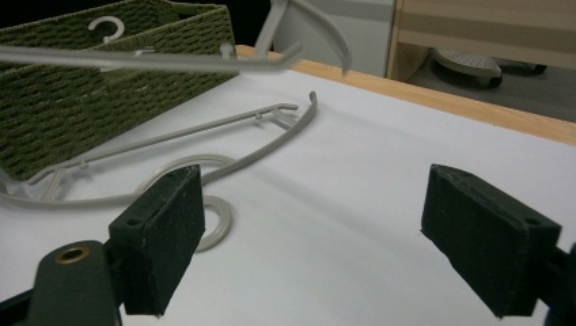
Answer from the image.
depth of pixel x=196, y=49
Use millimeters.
476
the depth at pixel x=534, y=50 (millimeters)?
1119
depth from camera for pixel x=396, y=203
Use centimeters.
29.5
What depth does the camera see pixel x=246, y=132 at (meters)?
0.411
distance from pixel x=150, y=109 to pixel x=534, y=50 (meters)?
1.376
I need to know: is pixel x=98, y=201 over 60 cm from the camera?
no
